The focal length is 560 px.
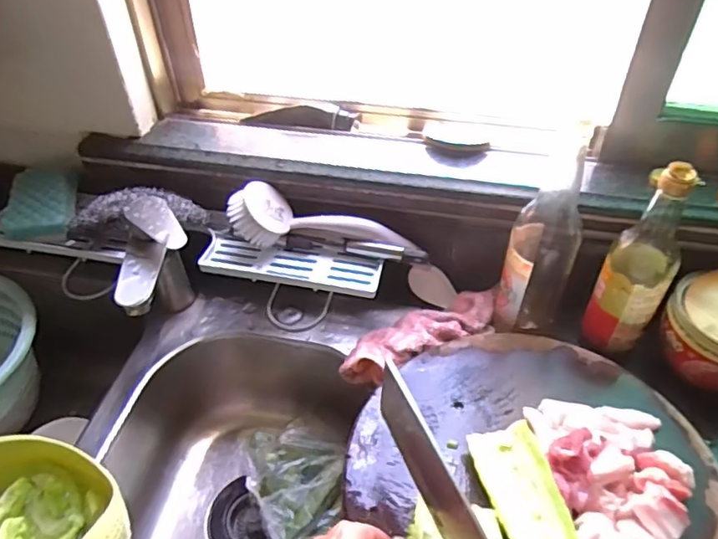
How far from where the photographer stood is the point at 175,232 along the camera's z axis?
0.601 meters

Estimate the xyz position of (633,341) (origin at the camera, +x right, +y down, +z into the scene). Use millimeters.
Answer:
(308, 81, 618)

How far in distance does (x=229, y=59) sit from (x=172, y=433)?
506 millimetres

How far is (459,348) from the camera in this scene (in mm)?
615

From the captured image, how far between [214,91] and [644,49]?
549 mm

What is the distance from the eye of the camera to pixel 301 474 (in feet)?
2.130

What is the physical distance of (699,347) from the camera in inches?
22.48

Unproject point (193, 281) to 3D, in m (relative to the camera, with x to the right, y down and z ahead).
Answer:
(-0.207, 0.015, 0.711)

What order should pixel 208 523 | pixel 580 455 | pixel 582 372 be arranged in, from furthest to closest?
1. pixel 208 523
2. pixel 582 372
3. pixel 580 455

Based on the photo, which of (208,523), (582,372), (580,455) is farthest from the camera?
(208,523)

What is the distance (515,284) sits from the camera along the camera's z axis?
0.604 meters

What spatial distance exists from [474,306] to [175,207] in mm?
373

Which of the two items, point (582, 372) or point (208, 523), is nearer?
point (582, 372)

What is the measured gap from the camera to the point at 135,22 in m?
0.671

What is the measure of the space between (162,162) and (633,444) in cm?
61.2

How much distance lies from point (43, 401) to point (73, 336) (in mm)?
98

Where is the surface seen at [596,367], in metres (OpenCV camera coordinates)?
(0.257, 0.105, 0.598)

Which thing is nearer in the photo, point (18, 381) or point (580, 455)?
point (580, 455)

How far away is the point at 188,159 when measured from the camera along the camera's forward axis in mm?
693

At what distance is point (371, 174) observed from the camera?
653 mm

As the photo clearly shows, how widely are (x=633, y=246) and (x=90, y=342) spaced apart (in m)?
0.769

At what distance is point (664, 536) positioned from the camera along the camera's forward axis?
0.452 meters

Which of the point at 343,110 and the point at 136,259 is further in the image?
the point at 343,110
